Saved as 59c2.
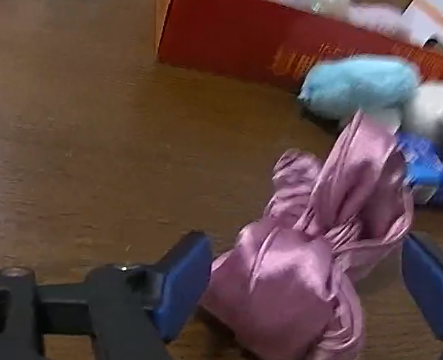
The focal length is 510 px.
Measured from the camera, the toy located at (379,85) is 322mm away.
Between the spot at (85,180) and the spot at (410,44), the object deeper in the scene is the spot at (410,44).
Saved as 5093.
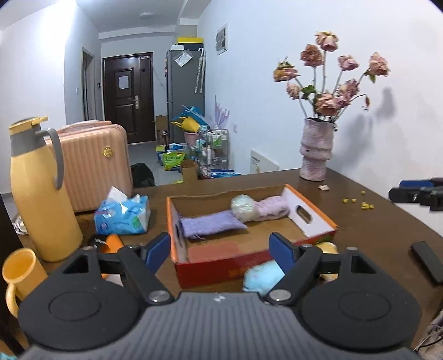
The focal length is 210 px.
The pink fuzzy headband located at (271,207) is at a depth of 508mm.
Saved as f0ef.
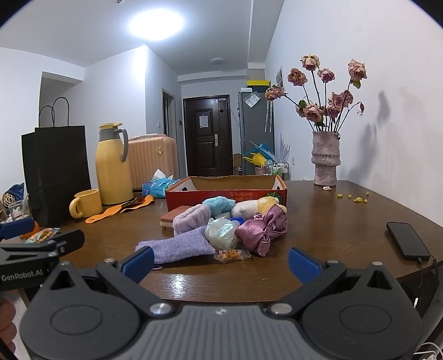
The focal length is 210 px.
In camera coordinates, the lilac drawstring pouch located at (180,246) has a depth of 329mm.
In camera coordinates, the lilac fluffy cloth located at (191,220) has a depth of 402mm.
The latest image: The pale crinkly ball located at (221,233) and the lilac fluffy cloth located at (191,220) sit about 85mm from each other.
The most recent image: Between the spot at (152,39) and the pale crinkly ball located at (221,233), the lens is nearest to the pale crinkly ball located at (221,233).
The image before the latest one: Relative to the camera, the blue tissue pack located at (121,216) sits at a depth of 443mm.
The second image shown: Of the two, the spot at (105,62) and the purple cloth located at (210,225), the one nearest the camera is the purple cloth located at (210,225).
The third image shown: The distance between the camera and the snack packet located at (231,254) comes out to 330mm.
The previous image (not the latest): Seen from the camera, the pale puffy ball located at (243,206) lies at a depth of 475mm.
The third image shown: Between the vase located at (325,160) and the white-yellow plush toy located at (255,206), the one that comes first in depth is the white-yellow plush toy.
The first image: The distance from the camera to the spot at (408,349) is 211mm.
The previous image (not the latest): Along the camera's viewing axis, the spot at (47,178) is 299mm out.
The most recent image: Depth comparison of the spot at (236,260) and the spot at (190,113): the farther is the spot at (190,113).
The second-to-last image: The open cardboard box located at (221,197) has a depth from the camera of 521mm.
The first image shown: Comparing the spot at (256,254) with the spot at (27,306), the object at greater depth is the spot at (256,254).
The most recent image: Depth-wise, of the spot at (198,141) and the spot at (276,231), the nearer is the spot at (276,231).
